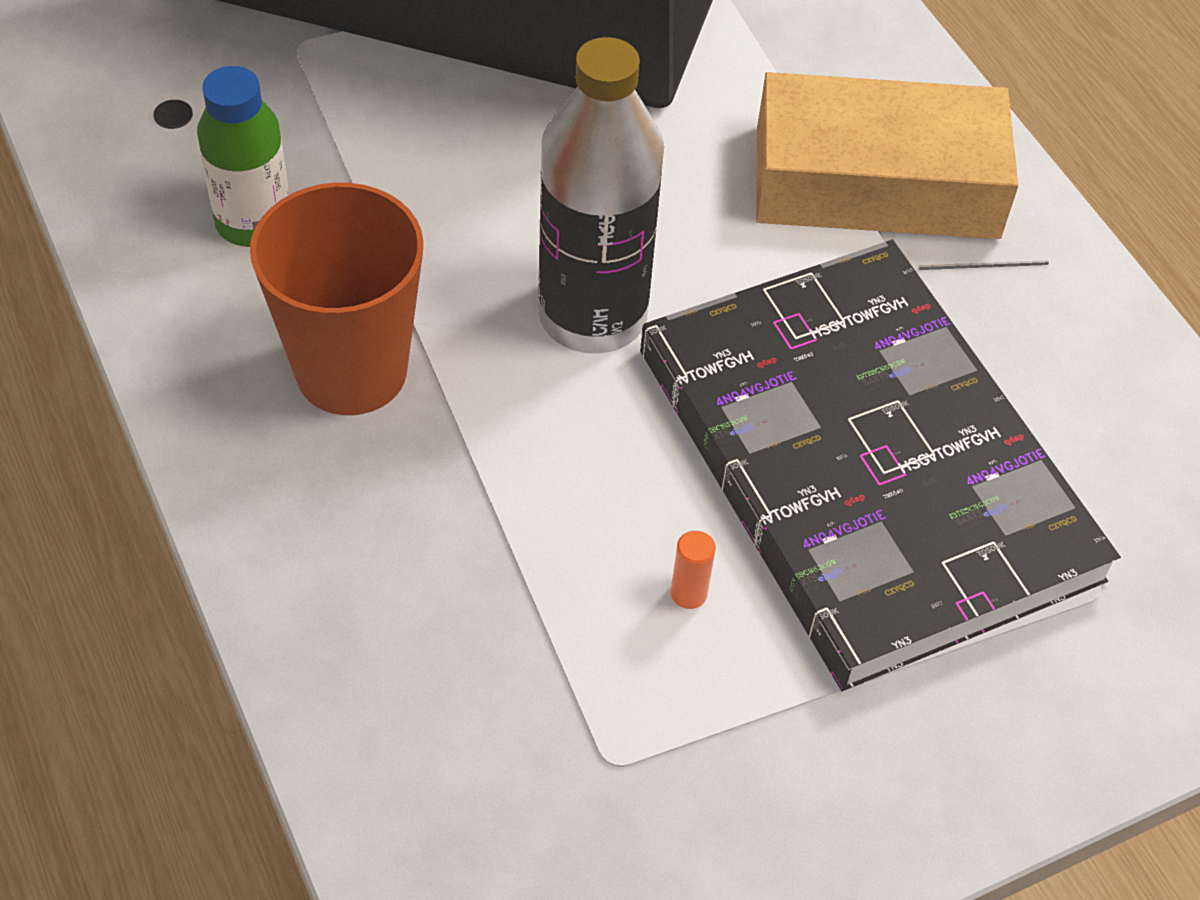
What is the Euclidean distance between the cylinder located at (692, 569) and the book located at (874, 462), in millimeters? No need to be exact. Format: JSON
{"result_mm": 124}
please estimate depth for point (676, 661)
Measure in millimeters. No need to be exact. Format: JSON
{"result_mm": 903}
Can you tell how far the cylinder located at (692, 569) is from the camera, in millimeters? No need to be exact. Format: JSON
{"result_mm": 888}
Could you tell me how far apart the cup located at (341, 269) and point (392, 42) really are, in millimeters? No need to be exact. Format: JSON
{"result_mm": 224}
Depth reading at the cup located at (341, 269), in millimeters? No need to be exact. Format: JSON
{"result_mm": 980}
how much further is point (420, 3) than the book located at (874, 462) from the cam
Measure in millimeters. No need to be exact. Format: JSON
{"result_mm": 144}
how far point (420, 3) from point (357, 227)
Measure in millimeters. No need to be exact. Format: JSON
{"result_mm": 200}
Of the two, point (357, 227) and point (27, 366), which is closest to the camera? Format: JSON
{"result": "point (357, 227)"}
